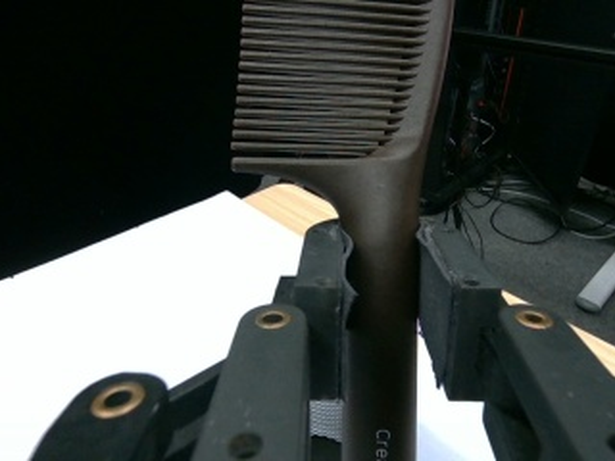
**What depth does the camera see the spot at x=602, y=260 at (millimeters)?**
Around 1336 mm

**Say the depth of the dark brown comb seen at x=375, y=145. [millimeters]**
Around 92 mm

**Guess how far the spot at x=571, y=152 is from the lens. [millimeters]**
Around 1332 mm

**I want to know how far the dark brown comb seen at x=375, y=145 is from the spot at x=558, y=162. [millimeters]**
Around 1606 mm

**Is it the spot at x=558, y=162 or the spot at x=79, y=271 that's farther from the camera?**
The spot at x=558, y=162

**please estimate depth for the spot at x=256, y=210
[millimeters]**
Around 520 mm

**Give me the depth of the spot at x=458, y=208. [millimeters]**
Around 1616 mm

